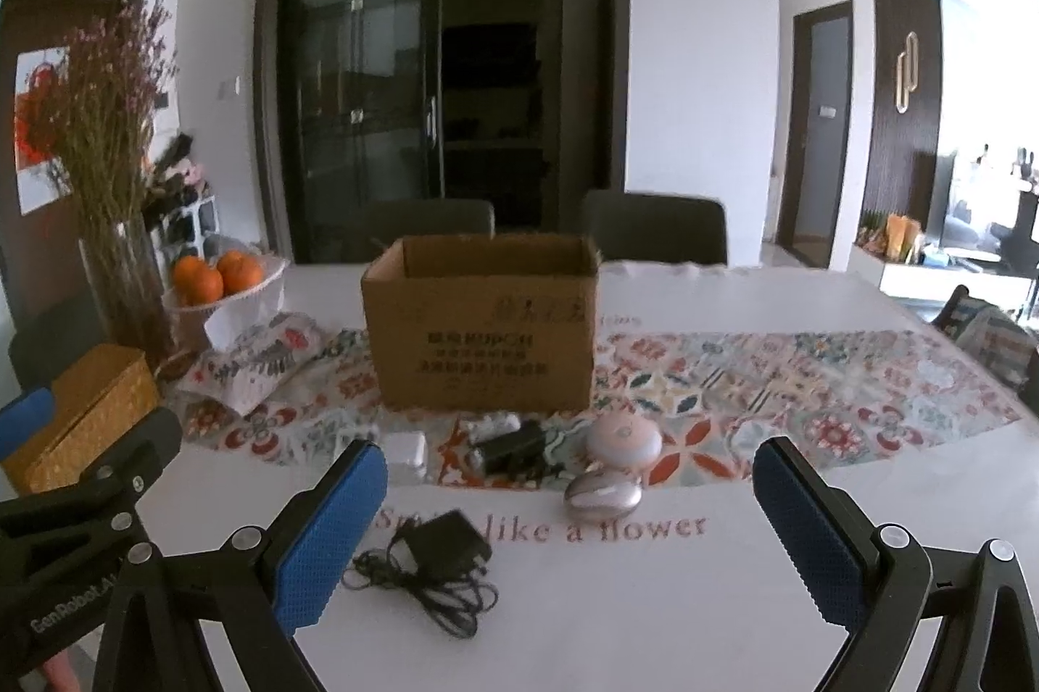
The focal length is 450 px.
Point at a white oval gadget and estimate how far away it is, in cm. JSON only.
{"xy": [623, 441], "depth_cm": 38.3}
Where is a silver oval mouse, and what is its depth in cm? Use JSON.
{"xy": [599, 493], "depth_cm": 32.9}
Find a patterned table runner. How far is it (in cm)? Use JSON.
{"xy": [849, 395], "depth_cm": 48.4}
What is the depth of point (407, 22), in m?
1.43
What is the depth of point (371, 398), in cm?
47.6
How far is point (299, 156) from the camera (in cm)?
163.3
